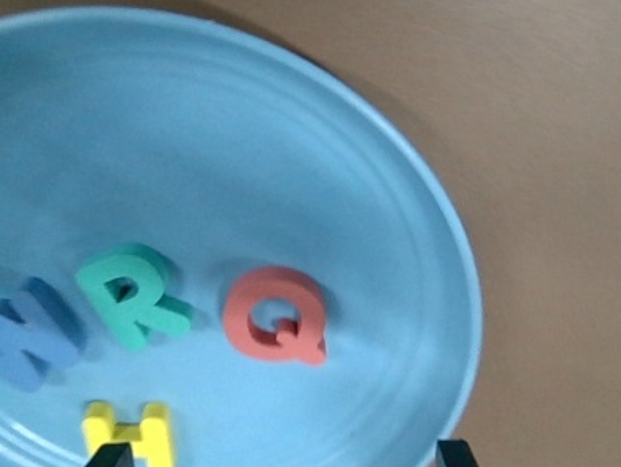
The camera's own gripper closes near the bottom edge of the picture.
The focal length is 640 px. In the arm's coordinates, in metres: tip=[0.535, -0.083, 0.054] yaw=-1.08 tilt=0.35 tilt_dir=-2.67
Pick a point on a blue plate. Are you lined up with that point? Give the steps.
Blue plate: at (36, 142)
Where the gripper would land: (292, 349)
Error right in the image ≈ -0.071 m
Error up in the image ≈ 0.069 m
Image right, in the arm's axes = (cos(yaw), sin(yaw)) = (cos(-1.08), sin(-1.08)) = (0.471, -0.882)
Image up, in the arm's axes = (-sin(yaw), cos(yaw)) = (0.882, 0.471)
Move = error right × image right + error up × image up = -0.071 × (0.471, -0.882) + 0.069 × (0.882, 0.471) = (0.027, 0.095) m
Target = tip + move = (0.535, -0.083) + (0.027, 0.095) = (0.562, 0.012) m
Length of the move = √(0.027² + 0.095²) = 0.099 m
Lined up (within 0.02 m)? 0.099 ≥ 0.02, so no
